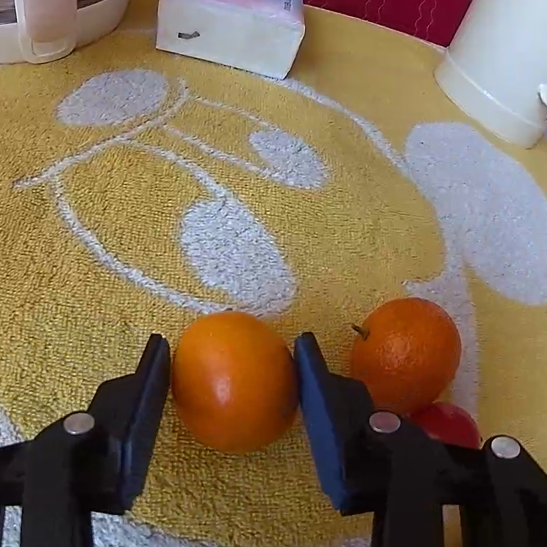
Measured lengthwise in real life, which is shorter, the orange at 233,387 or the tissue pack at 228,19?
A. the tissue pack B. the orange
B
Moving the white thermos at 530,19 toward the orange at 233,387: is that a move to the left or to the right in this view?
A. right B. left
B
Seen from the wrist camera, is moving the tissue pack at 228,19 toward the white thermos at 530,19 a move to the right or to the left?
A. right B. left
A
In this image, would the small red fruit at 449,423 be right or left of the orange at 233,387?
A. right B. left
A
If the small red fruit at 449,423 stays put, does the white thermos at 530,19 need a nudge closer to the camera or farther from the camera to meet it?
A. closer B. farther
A
Which way in the image, up or down, should the robot move the small red fruit at 449,423 to put it at the tissue pack at 228,19?
A. down B. up
B
Tell me whether the tissue pack at 228,19 has to head closer to the camera or farther from the camera to reach the orange at 233,387.
A. closer B. farther
A
